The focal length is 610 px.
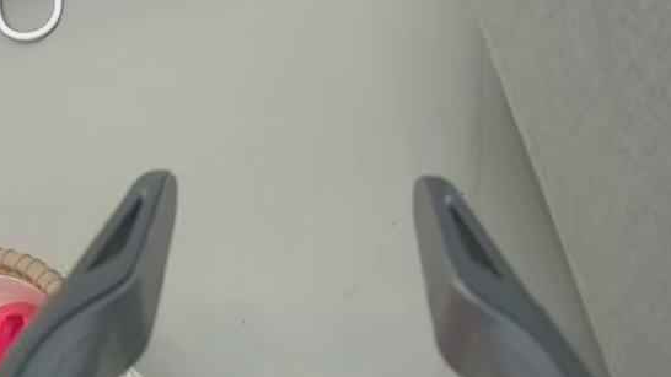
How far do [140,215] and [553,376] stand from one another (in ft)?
0.20

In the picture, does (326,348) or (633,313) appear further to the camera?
(326,348)

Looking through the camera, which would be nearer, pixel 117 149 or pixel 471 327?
pixel 471 327

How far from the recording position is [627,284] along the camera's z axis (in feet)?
0.65

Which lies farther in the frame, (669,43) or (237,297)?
(237,297)

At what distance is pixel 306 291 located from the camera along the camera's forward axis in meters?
0.41

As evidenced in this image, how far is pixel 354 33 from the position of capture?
523 mm

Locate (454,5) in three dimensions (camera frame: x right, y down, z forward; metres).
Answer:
(0.101, -0.159, 0.519)

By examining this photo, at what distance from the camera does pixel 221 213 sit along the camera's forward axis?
45.2 cm

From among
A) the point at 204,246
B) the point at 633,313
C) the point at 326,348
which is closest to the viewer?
the point at 633,313

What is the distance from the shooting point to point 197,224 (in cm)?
45.1

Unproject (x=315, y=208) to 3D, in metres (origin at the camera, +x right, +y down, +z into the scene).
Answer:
(-0.016, 0.014, 0.441)

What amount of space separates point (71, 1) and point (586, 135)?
0.58 meters

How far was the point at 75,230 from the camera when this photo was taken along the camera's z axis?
1.530 feet

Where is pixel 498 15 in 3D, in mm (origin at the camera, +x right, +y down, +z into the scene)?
(77, -83, 288)

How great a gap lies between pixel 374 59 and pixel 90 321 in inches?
17.82

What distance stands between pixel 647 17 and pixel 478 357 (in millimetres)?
114

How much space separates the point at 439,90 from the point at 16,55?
1.402 ft

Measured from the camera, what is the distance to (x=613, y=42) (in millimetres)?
172

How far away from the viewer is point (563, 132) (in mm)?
230

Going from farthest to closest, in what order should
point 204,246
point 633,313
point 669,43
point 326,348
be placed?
point 204,246
point 326,348
point 633,313
point 669,43

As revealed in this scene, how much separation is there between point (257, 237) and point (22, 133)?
0.26m

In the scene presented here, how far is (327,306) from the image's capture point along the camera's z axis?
401 millimetres
